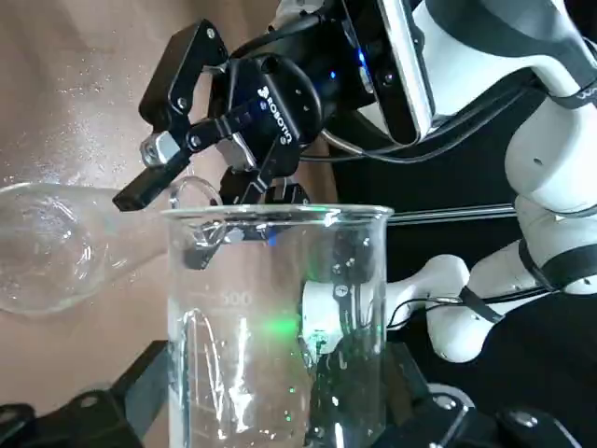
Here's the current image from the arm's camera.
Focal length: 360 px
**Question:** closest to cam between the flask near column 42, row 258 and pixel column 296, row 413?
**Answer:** Pixel column 296, row 413.

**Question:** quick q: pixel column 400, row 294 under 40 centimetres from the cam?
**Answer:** No.

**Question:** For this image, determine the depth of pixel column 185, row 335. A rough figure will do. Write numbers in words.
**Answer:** Twelve centimetres.

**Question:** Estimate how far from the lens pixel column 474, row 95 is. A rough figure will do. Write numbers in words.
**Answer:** Thirty-one centimetres.

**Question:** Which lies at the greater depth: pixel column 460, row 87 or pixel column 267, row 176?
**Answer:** Pixel column 460, row 87.

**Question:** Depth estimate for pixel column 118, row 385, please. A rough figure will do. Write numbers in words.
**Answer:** Eleven centimetres.

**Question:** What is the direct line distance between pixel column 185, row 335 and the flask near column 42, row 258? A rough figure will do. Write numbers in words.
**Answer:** Twenty-two centimetres.

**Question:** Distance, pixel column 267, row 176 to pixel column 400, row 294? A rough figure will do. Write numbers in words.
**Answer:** Sixty-eight centimetres.

